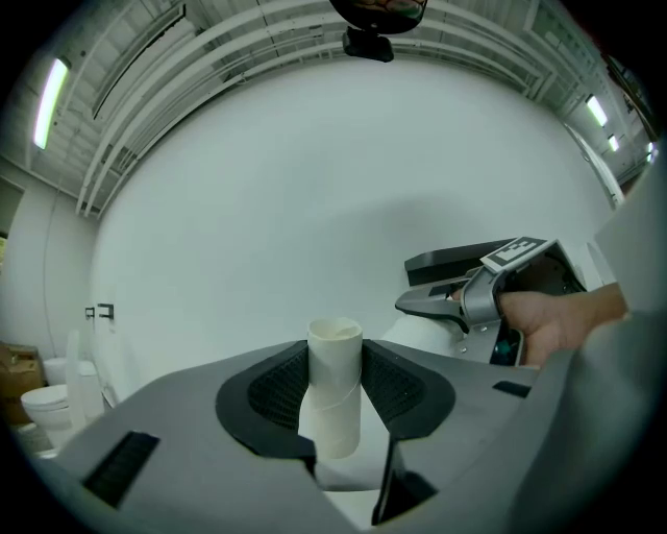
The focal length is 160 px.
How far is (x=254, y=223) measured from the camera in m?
0.38

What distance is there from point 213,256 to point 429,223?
556mm

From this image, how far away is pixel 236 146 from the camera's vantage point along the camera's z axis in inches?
18.76

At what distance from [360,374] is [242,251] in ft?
1.26

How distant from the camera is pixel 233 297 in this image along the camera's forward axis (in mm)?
345

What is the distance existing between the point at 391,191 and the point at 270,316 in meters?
0.40

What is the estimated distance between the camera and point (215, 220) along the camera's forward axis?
405 mm

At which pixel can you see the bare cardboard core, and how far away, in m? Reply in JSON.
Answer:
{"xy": [334, 386], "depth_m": 0.087}

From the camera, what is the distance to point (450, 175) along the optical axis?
1.059ft

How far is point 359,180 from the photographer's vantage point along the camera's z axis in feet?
1.16

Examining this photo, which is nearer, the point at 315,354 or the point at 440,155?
the point at 315,354

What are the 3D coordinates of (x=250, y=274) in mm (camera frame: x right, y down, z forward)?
(-195, 23, 349)

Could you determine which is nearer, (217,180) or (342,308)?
(342,308)

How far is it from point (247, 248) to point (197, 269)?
0.635 feet

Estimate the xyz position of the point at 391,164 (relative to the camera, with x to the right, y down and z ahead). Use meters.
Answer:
(0.152, -0.262, 0.353)

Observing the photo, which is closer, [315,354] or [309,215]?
[315,354]

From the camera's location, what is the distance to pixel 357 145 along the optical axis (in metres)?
0.38

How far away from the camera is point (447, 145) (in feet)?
1.13
